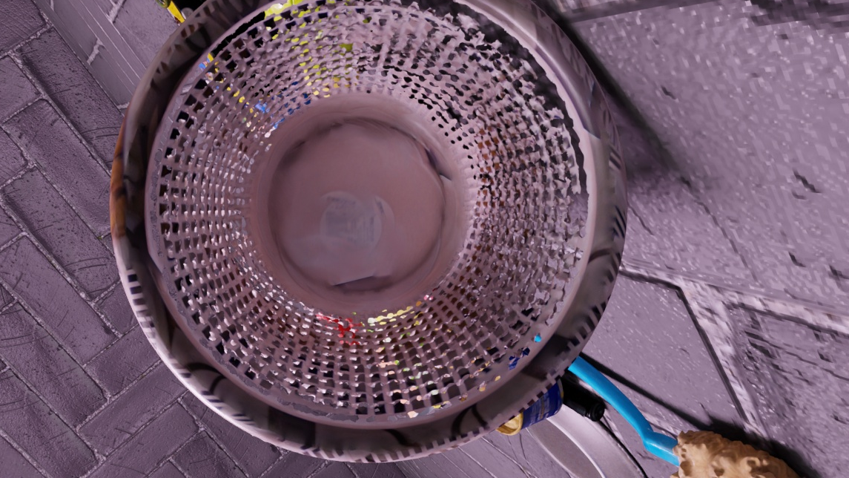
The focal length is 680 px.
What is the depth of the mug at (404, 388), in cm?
99.3
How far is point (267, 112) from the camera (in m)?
0.626
